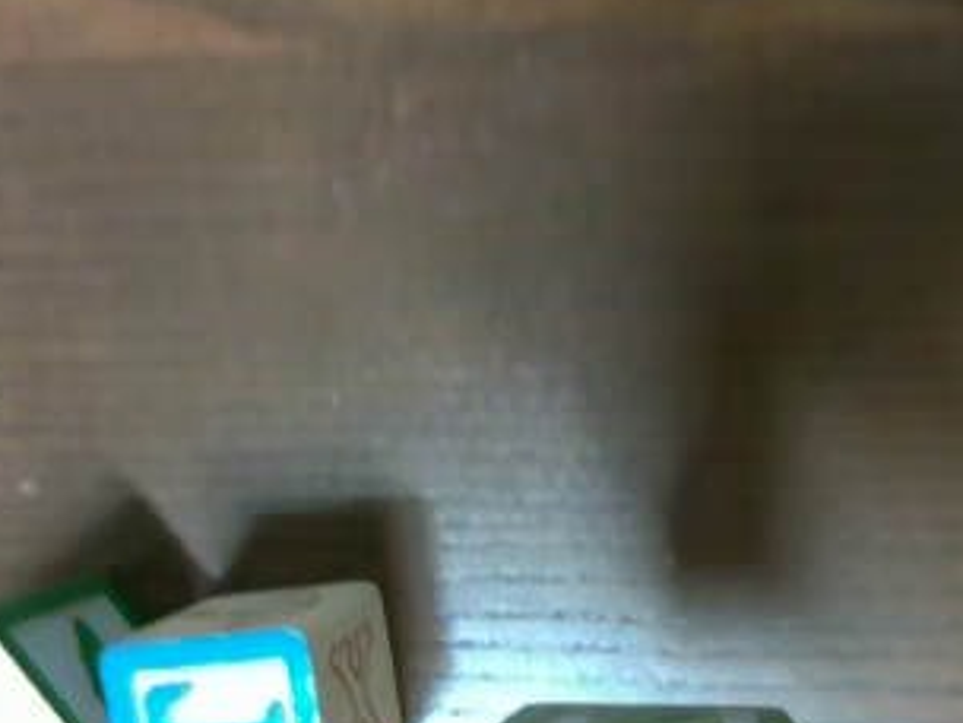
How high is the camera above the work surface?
around 157mm

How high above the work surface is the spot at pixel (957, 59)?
around 0mm

